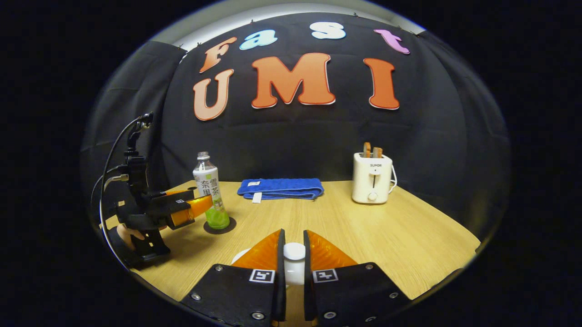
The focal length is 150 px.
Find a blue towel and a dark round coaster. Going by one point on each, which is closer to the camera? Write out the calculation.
Blue towel: pixel (282, 187), depth ~ 56.3 cm
Dark round coaster: pixel (229, 228), depth ~ 32.1 cm
Depths: 32.1 < 56.3
Closer: dark round coaster
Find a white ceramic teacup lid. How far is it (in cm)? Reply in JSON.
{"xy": [293, 249], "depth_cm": 10.9}
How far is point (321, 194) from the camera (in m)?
0.554
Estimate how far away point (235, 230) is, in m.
0.320
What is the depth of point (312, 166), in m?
0.673
